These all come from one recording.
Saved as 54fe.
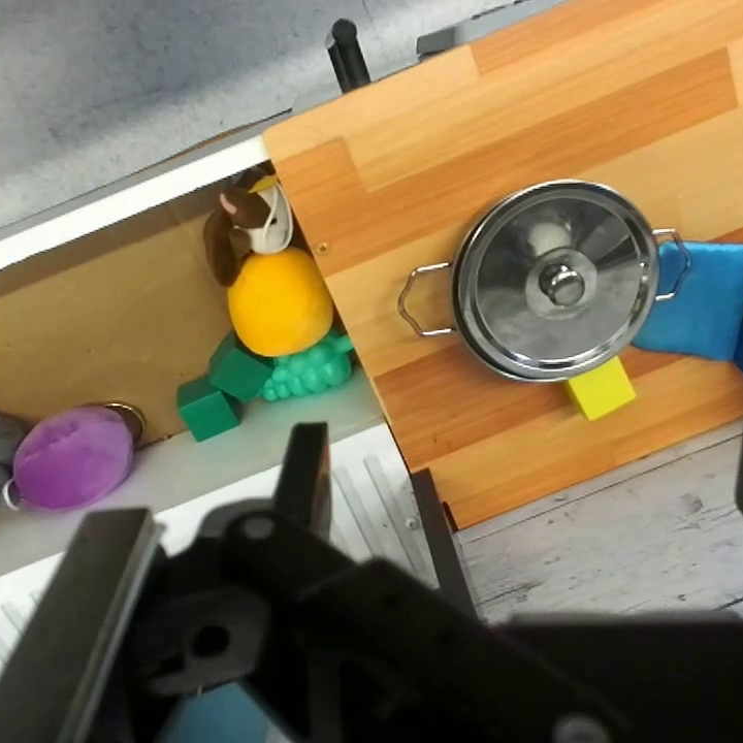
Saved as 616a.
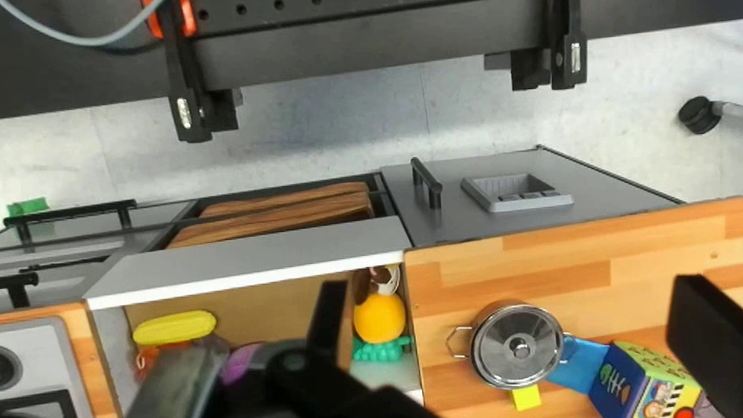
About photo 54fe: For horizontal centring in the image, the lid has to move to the left.
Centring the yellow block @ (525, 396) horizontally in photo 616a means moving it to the left.
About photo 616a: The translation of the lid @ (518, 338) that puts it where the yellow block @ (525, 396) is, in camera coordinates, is 0.014 meters right, 0.072 meters down and 0.033 meters forward.
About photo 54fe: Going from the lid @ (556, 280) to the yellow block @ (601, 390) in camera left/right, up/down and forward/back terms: 0.032 meters right, 0.055 meters down and 0.038 meters forward.
